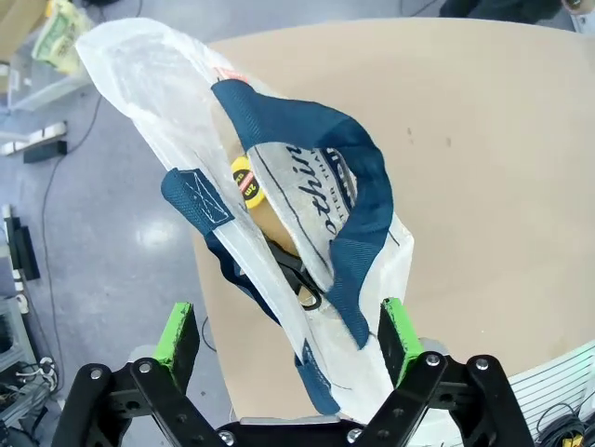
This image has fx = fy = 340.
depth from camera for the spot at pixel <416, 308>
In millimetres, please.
Around 459 millimetres.
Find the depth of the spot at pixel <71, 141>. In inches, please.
Estimated at 52.2 inches.
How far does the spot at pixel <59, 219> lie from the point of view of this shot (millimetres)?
Its depth is about 1382 millimetres.
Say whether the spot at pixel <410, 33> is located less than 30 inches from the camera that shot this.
Yes
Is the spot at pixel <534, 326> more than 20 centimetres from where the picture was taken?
Yes
